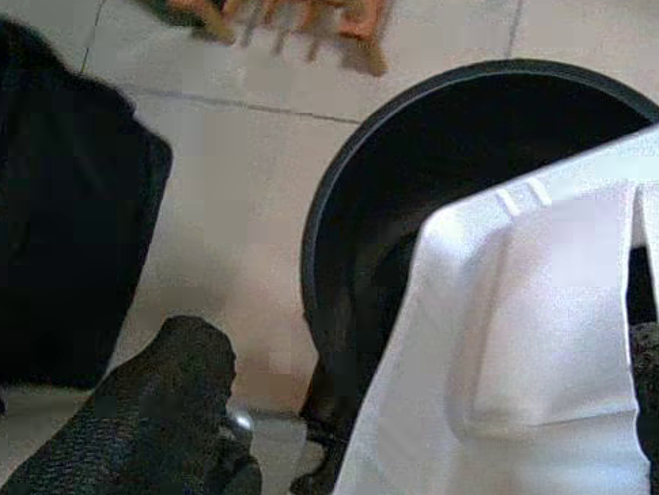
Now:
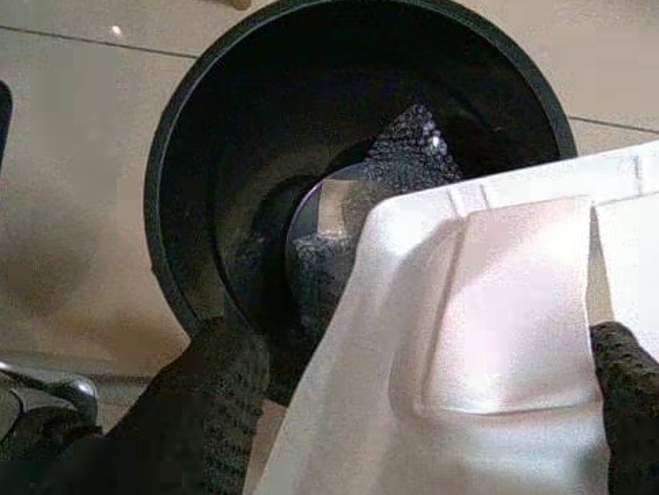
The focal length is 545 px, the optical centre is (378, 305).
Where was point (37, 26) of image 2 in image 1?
[199, 93]
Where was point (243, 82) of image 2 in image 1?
[396, 144]
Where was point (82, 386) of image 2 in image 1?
[241, 419]
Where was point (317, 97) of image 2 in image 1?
[456, 156]
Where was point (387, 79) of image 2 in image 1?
[526, 140]
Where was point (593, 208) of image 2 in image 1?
moved
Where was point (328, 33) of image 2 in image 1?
[477, 100]
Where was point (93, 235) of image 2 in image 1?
[230, 277]
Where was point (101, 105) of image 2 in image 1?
[246, 160]
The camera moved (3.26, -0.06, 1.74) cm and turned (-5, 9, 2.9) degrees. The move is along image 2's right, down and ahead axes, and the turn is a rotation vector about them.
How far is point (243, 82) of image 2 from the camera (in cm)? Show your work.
Same point in image 1: (396, 144)
Lens distortion: small
With the camera's turn undone = (396, 144) rotated by (5, -9, -2.9) degrees = (299, 91)
Disparity in x = 299 − 243 = 56 px
Pixels from centre = 299 − 378 = -79 px
Depth = (focal length × move right − pixels from centre × move ahead) / disparity = (545 × 3.26 − (-79) × 1.74) / 56 = (1776.7 − (-137.46)) / 56 = 1914.16 / 56 = 34.2 cm
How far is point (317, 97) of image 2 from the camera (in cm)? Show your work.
Same point in image 1: (456, 156)
Lens distortion: small
With the camera's turn undone = (456, 156) rotated by (5, -9, -2.9) degrees = (362, 103)
Disparity in x = 362 − 317 = 45 px
Pixels from centre = 362 − 378 = -16 px
Depth = (focal length × move right − pixels from centre × move ahead) / disparity = (545 × 3.26 − (-16) × 1.74) / 45 = (1776.7 − (-27.84)) / 45 = 1804.54 / 45 = 40.1 cm
